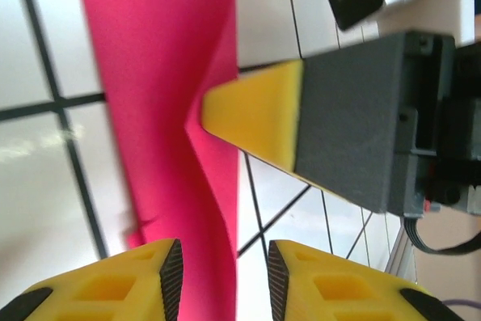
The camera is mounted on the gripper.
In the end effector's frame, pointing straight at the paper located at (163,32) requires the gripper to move up.
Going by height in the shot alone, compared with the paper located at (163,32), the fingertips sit lower.
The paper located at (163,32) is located 97 millimeters from the end effector's fingertips.
